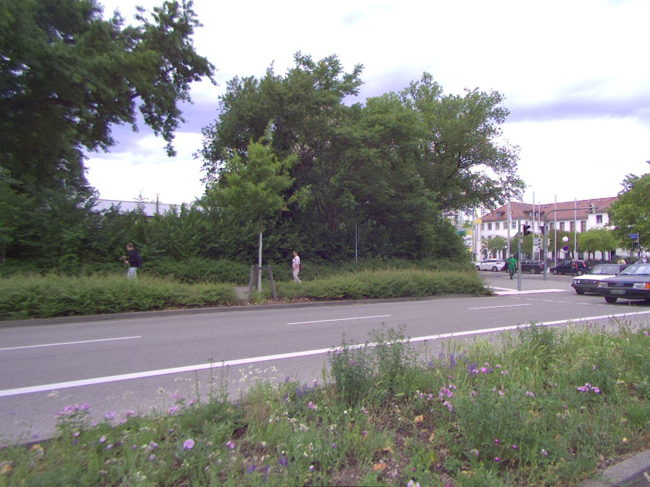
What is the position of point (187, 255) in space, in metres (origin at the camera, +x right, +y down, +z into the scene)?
(-6.06, 0.53, 17.90)

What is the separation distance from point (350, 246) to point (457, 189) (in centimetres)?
1665

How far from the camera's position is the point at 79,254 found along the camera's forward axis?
16.6m

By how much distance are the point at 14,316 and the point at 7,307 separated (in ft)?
1.29

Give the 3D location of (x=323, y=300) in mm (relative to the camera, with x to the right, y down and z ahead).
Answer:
(-57, 1819, 13230)

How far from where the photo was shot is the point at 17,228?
15.5 meters

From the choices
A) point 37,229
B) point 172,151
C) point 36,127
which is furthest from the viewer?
point 36,127

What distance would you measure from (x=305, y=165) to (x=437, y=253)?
437 inches

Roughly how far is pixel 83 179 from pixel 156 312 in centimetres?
2905

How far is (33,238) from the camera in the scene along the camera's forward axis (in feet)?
51.7

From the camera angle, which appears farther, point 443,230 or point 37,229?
point 443,230

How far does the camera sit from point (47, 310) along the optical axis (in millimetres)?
9952

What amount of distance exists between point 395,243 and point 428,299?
9913 millimetres

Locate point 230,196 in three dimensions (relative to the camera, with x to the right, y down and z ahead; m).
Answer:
(-2.89, -1.38, 12.45)

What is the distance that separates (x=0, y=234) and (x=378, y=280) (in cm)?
1340

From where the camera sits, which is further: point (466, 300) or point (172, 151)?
point (172, 151)

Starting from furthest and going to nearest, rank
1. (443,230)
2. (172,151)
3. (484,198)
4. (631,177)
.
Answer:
1. (631,177)
2. (484,198)
3. (443,230)
4. (172,151)

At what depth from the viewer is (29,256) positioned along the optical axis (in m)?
15.8

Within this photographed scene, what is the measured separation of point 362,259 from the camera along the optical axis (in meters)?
22.5

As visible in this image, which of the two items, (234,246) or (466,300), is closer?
(466,300)

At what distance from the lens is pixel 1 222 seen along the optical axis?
1506 cm

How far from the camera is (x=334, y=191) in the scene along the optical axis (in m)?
26.1

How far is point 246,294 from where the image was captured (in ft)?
41.8
